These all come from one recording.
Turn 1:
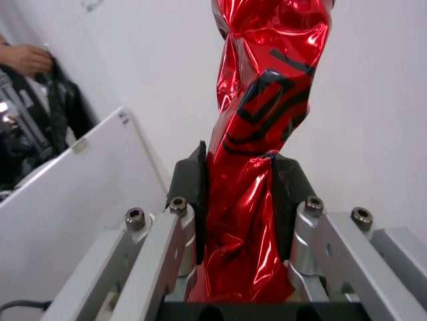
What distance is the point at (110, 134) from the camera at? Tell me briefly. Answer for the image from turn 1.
The depth is 29.0 inches.

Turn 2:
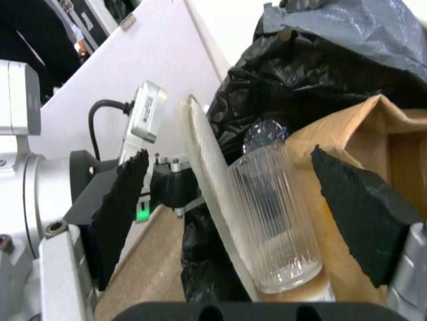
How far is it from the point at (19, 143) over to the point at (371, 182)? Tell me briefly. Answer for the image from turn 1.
About 96.9 inches apart.

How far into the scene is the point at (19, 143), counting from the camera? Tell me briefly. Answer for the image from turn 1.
Close to 73.9 inches.

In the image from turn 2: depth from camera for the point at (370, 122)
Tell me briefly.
The point at (370, 122) sits about 5.2 inches away.

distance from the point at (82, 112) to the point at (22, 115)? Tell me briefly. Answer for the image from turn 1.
About 52.1 inches apart.

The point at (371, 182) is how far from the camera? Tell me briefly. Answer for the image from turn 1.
About 13.4 inches.

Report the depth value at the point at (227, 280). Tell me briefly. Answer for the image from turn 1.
About 4.5 inches.

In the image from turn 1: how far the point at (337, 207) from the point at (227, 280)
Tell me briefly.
Roughly 14.5 inches in a straight line.

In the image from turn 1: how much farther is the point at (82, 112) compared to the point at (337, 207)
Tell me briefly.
The point at (82, 112) is farther by 25.3 inches.

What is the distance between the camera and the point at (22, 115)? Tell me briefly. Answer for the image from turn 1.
Somewhere near 74.0 inches.

